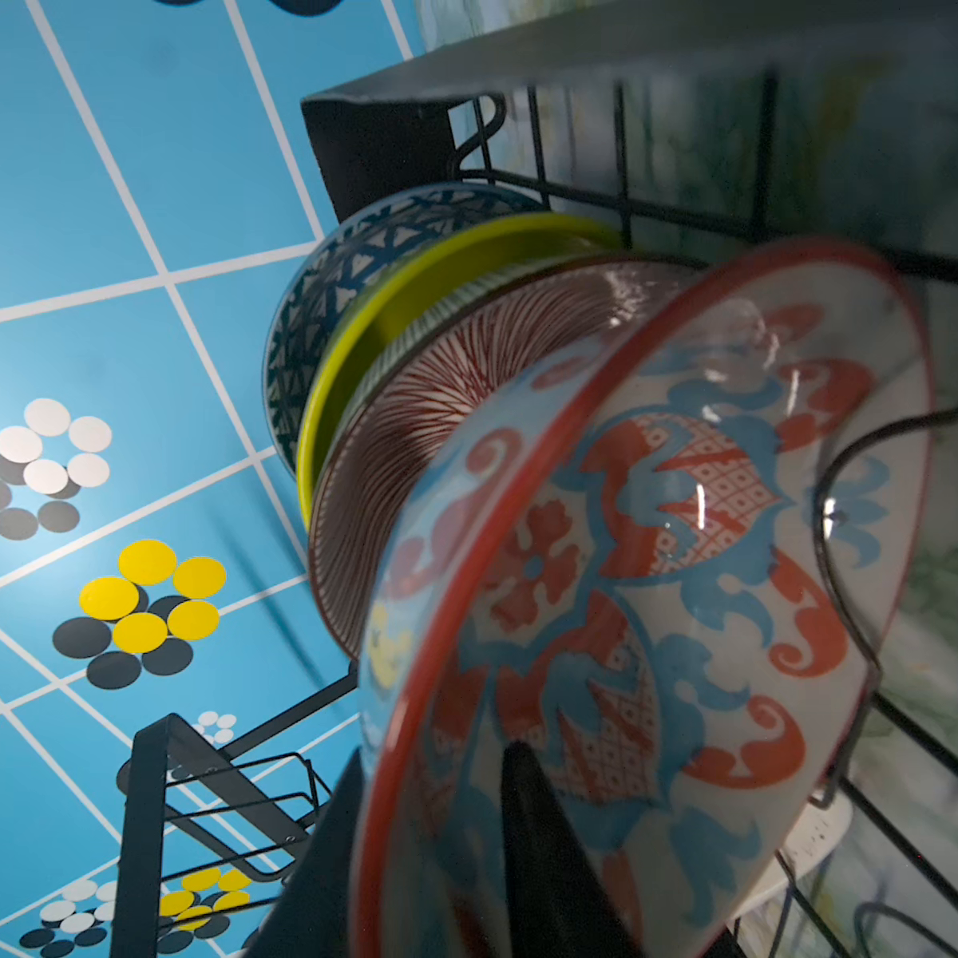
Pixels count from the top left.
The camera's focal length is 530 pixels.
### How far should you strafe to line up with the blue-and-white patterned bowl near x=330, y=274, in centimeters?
2.6 centimeters left

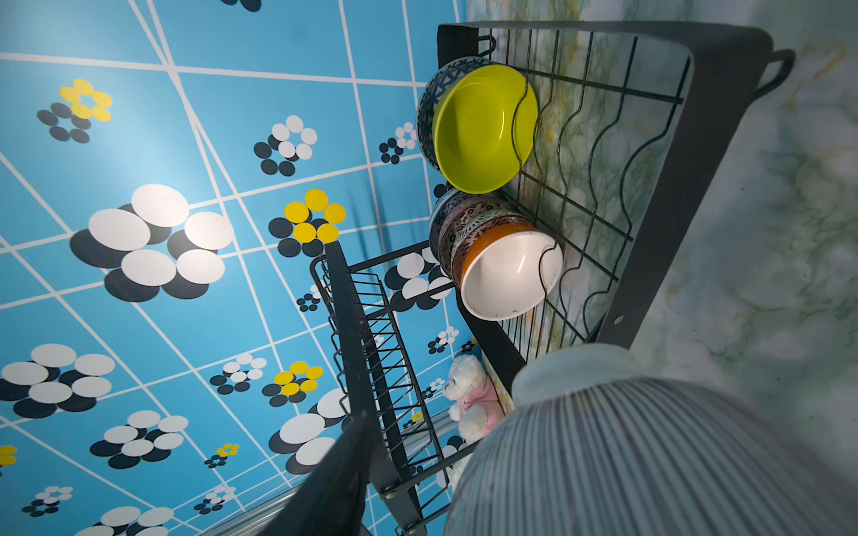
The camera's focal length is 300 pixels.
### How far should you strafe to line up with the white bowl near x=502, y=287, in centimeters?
6.8 centimeters right

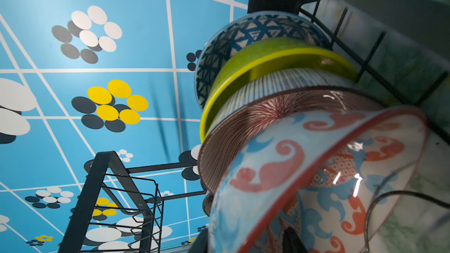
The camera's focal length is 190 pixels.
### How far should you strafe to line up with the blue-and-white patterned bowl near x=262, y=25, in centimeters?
1.2 centimeters right

